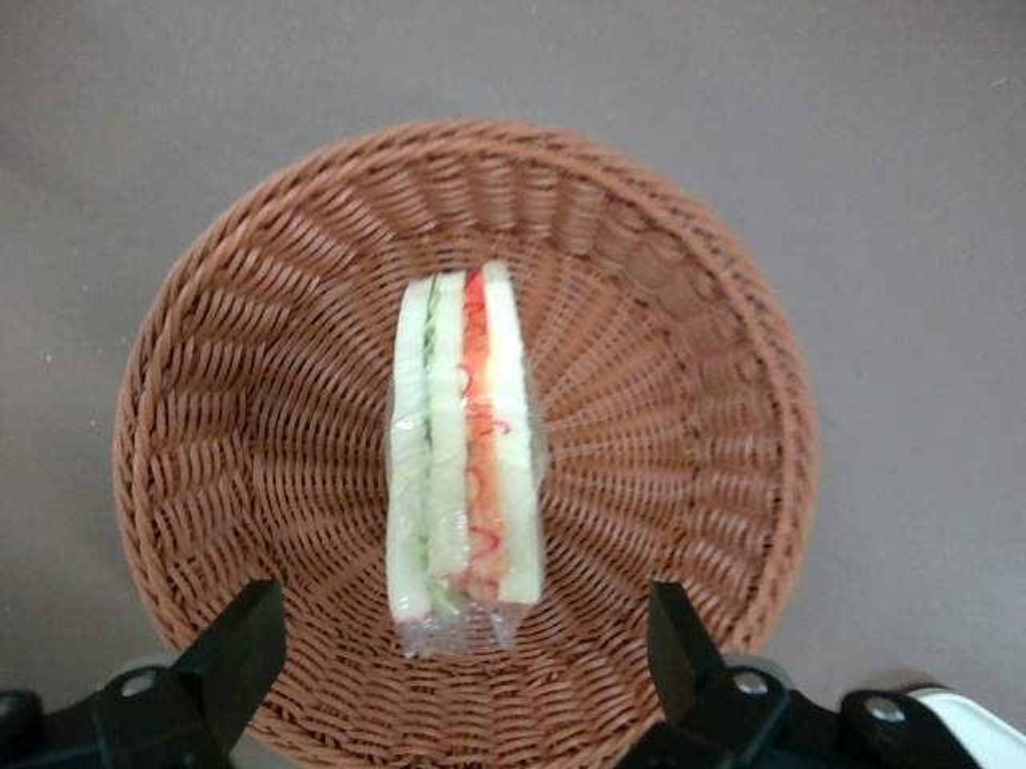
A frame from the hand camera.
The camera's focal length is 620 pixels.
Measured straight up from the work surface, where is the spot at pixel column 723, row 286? 5.7 cm
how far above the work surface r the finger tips 15.1 cm
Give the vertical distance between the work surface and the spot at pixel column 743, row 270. 5.8 cm
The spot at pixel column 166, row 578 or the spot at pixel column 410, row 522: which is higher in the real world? The spot at pixel column 410, row 522
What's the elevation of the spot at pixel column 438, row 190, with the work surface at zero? 3.7 cm
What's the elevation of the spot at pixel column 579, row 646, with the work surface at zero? 1.6 cm
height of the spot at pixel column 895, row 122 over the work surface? 0.0 cm
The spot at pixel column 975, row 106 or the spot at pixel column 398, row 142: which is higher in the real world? The spot at pixel column 398, row 142
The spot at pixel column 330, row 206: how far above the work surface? 4.3 cm
